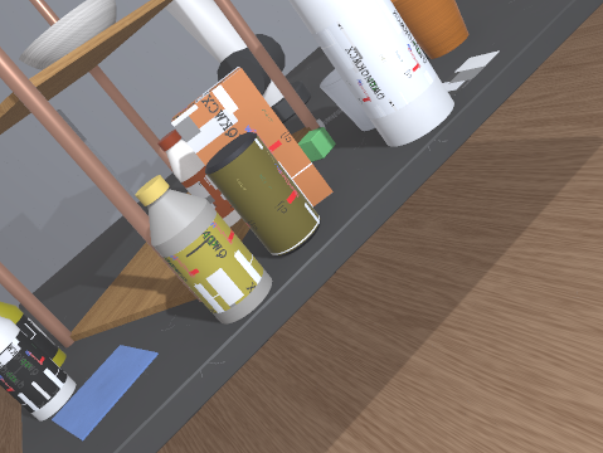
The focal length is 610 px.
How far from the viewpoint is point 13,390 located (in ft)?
2.194

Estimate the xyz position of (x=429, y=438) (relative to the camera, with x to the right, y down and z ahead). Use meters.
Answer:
(0.271, 0.449, 1.315)

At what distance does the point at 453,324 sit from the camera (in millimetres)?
1558

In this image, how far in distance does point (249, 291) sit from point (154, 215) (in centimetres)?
11.5

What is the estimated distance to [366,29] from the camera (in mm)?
616

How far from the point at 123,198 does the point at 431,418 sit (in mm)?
978

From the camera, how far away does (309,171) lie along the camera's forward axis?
68.2 centimetres

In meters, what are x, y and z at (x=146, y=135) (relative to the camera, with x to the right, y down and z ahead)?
(-0.281, -0.166, 1.083)

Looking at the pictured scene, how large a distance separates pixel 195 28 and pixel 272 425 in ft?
3.577

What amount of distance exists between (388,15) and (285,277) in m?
0.289

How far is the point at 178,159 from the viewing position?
761mm

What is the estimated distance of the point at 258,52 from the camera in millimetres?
902

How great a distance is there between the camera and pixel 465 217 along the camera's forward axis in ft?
6.315

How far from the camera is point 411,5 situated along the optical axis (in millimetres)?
812

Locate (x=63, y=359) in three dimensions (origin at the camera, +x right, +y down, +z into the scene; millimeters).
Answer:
(-323, 180, 814)

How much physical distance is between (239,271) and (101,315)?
358mm

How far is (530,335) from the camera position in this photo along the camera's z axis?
1373 mm
